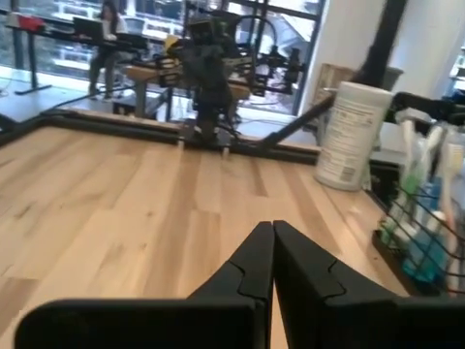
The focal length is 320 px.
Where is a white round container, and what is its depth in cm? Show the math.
Position in the image: (363, 101)
Opposite edges: (334, 188), (367, 86)
Span in pixels = √((367 − 334)² + (188 − 86)²) = 107 px
Real span ≈ 21.2 cm
Depth = focal length × real span / span in pixels = 320 × 21.2 / 107 = 63.4 cm
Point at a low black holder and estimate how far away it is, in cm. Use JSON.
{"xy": [432, 271], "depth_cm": 38.0}
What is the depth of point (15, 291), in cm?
29.0
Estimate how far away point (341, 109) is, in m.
0.630
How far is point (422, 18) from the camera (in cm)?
419.9
